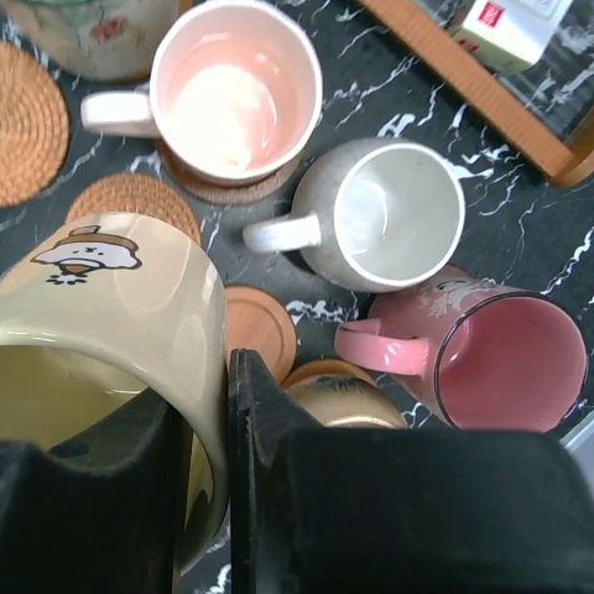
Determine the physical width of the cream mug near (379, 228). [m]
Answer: The cream mug near (379, 228): about 0.097 m.
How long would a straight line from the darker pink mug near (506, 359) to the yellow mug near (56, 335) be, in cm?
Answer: Estimated: 30.5 cm.
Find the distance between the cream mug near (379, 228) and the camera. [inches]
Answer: The cream mug near (379, 228) sits about 13.7 in away.
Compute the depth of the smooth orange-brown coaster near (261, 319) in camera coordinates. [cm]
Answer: Close to 36.0 cm.
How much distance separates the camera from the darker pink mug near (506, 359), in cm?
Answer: 31.3 cm from the camera.
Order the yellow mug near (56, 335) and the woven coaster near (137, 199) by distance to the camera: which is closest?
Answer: The yellow mug is nearer the lens.
